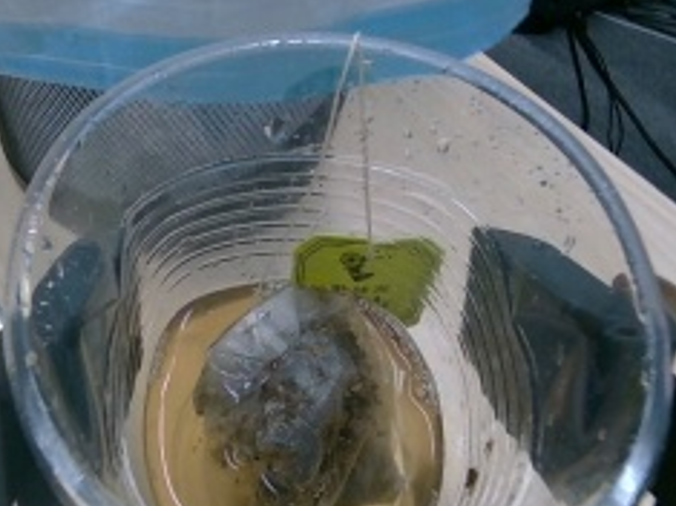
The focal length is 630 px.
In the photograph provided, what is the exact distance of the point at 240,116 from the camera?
114mm

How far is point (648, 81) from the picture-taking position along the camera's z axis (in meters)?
1.716

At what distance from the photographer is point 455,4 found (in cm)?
19.4

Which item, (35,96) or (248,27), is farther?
(35,96)

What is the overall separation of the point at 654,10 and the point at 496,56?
659 millimetres

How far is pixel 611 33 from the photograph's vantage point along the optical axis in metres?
1.839

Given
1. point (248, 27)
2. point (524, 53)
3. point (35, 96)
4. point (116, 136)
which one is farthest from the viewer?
point (524, 53)

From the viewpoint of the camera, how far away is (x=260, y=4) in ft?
0.559

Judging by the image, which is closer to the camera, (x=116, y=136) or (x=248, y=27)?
(x=116, y=136)

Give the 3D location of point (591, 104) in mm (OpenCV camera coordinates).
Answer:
(607, -362, 1603)

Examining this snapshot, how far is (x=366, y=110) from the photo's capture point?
0.374 feet

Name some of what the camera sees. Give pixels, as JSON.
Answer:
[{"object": "clear plastic cup", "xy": [329, 317]}, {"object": "wet tea bag", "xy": [286, 426]}]

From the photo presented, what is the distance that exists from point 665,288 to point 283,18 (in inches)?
11.49

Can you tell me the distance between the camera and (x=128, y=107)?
0.099 meters

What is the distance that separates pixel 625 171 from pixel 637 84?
4.722 ft

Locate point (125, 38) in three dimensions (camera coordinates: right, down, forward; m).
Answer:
(-0.063, -0.064, 0.178)

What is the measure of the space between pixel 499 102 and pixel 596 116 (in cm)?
161.1

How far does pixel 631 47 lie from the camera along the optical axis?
1808 mm
